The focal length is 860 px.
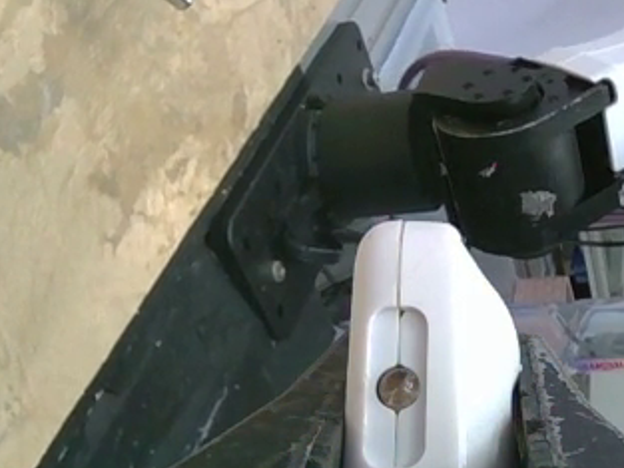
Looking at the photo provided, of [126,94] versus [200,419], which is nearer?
[126,94]

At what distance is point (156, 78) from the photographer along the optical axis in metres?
0.342

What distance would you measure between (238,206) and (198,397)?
3.16 inches

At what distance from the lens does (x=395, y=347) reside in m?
0.103

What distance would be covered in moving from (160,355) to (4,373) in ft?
0.241

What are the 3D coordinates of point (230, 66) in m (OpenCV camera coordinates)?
(-0.034, -0.074, 0.391)

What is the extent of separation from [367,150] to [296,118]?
0.137ft

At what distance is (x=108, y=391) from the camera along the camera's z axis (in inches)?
12.11

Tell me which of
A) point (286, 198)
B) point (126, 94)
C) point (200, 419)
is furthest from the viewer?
point (286, 198)

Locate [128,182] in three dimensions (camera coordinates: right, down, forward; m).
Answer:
(-0.062, -0.019, 0.321)

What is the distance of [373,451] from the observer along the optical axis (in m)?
0.100

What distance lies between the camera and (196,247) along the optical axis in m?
0.360

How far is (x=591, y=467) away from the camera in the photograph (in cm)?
8.2

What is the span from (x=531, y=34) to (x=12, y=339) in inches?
21.15

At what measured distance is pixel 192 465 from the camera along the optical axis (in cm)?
9.0

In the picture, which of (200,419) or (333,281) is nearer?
(200,419)

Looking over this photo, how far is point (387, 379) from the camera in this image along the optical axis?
10.2cm

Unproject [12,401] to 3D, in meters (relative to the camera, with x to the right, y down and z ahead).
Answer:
(-0.083, 0.048, 0.269)

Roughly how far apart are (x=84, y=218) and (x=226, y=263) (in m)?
0.084

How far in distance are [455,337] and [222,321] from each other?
0.276m

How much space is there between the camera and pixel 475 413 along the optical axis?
100 millimetres

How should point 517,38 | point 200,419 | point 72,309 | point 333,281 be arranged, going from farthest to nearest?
point 517,38 > point 333,281 > point 200,419 > point 72,309

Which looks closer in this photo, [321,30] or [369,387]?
[369,387]
